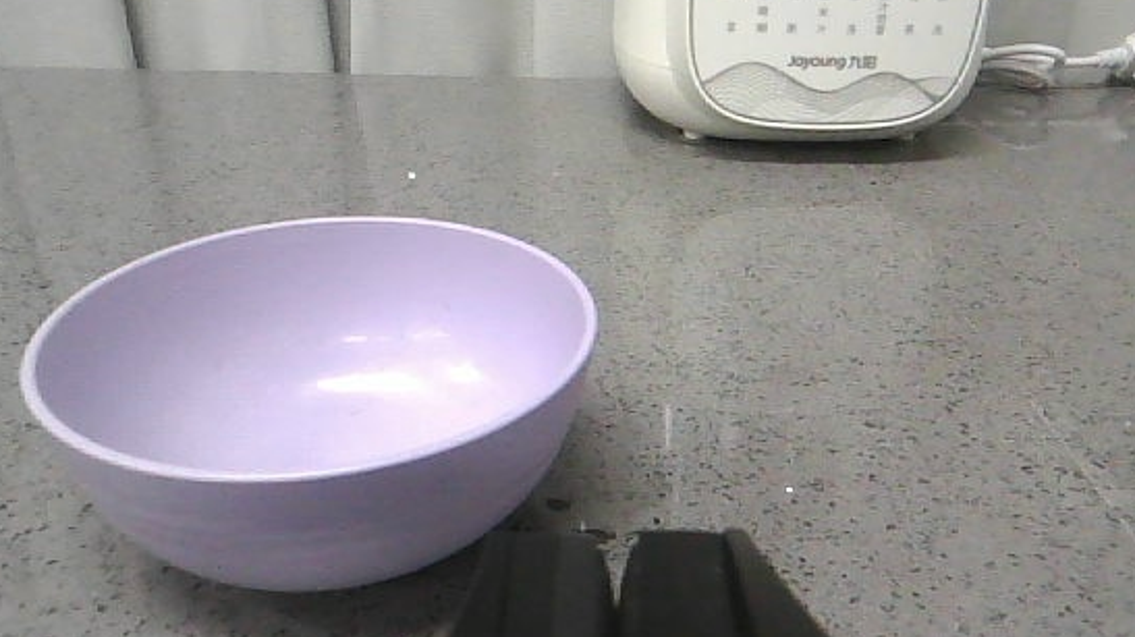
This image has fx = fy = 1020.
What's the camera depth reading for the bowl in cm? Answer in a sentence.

The z-distance from the camera to the bowl is 30.4 cm.

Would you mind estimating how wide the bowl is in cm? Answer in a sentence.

Width-wise, the bowl comes in at 11.2 cm.

